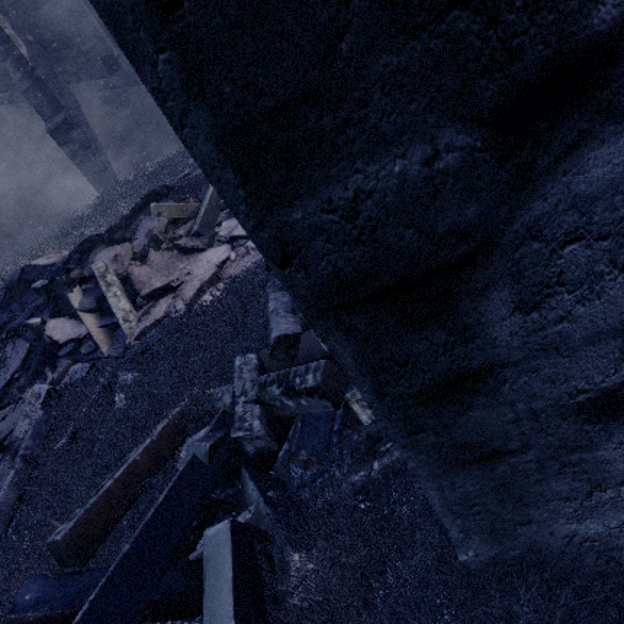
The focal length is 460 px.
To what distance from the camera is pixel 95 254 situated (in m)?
6.19

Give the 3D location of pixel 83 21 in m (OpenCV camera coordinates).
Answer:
(-5.38, -6.79, 10.78)

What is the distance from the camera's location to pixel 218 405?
314cm

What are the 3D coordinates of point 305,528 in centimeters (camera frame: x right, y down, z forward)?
(-3, 97, 204)

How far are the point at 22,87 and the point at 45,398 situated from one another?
30.8ft

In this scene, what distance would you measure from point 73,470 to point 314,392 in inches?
81.9

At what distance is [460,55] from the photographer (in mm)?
693

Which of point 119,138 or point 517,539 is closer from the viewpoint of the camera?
point 517,539

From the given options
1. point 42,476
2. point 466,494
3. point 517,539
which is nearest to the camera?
point 466,494

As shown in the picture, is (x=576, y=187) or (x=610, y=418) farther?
(x=610, y=418)

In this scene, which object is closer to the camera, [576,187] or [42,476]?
[576,187]

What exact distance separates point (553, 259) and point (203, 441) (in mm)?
2304

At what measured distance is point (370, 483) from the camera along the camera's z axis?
2163 millimetres

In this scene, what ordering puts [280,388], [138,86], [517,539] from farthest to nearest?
[138,86], [280,388], [517,539]

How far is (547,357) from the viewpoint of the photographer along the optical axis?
3.42ft

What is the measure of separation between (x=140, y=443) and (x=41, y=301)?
16.2ft

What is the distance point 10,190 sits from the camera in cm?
1257

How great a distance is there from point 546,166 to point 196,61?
0.60m

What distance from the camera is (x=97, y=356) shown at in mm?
4977

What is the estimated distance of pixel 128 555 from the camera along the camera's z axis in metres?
2.10

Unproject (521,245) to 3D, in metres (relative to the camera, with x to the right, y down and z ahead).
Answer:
(0.38, -0.12, 0.87)

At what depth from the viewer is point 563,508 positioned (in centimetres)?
141

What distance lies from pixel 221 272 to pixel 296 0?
16.4 feet
